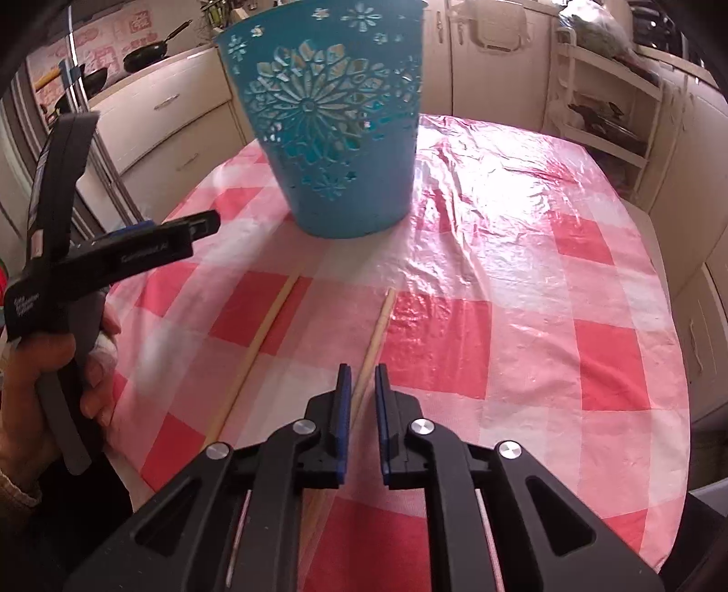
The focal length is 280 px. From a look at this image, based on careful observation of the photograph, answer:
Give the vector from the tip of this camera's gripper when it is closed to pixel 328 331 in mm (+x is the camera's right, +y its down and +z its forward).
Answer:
(-20, -22, 20)

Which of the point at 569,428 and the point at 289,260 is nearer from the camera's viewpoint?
the point at 569,428

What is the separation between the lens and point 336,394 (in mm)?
97

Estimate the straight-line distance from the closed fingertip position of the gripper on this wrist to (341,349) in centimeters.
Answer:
2.3

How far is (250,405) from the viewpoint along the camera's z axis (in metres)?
0.127

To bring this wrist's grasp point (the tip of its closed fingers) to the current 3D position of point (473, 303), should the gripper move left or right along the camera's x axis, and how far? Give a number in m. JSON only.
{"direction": "right", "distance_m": 0.060}

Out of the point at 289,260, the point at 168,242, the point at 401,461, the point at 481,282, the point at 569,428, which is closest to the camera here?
the point at 401,461

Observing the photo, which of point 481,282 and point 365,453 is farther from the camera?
point 481,282

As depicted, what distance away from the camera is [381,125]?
0.422 feet

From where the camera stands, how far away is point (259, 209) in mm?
234

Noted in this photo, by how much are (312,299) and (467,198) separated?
0.148 meters

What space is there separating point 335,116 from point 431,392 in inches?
5.60

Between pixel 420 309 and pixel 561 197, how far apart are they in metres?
0.190

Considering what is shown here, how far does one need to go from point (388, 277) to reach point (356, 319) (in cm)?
3.4

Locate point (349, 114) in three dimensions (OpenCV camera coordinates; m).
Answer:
(-0.007, -0.096, 0.118)

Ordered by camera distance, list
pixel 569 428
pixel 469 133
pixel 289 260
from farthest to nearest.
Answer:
pixel 469 133 > pixel 289 260 > pixel 569 428

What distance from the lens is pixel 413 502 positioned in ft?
0.300

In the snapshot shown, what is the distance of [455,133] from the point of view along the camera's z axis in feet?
0.945

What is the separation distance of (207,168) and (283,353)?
141.1cm

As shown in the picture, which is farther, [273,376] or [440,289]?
[440,289]

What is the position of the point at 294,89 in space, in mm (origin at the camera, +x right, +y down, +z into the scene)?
(-34, -105, 103)

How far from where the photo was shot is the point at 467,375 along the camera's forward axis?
0.123 m

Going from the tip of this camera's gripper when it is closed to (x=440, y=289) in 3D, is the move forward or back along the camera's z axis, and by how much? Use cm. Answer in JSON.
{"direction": "forward", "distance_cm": 2.7}

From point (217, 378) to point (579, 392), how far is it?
0.637 ft

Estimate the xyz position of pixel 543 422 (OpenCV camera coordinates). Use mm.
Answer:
(83, 54, 101)

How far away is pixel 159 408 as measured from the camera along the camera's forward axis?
0.128m

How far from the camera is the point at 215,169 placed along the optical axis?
0.309m
